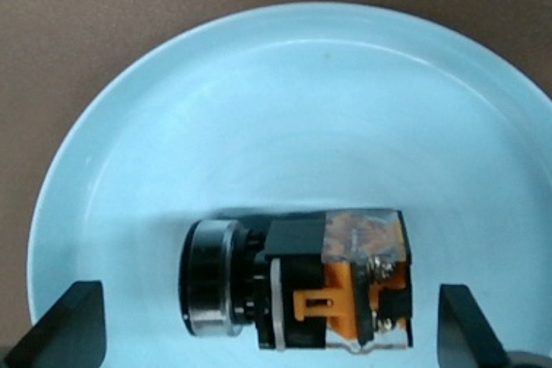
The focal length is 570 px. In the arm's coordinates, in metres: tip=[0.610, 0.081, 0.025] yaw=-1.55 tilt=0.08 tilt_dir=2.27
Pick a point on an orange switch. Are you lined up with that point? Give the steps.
Orange switch: pixel (301, 279)
Where the gripper would land: (271, 315)
Gap right in the picture ≈ 0.009 m
Gap up in the picture ≈ 0.014 m
Picture right, in the arm's axes = (cos(yaw), sin(yaw)) = (cos(-1.55), sin(-1.55)) = (0.021, -1.000)
Picture up, in the arm's axes = (-sin(yaw), cos(yaw)) = (1.000, 0.021)
Move = gap right × picture right + gap up × picture up = 0.009 × (0.021, -1.000) + 0.014 × (1.000, 0.021) = (0.014, -0.009) m
Goal = tip + move = (0.610, 0.081) + (0.014, -0.009) = (0.624, 0.072) m
Distance to move = √(0.014² + (-0.009)²) = 0.017 m
Lined up (within 0.02 m)? 0.017 < 0.02, so yes
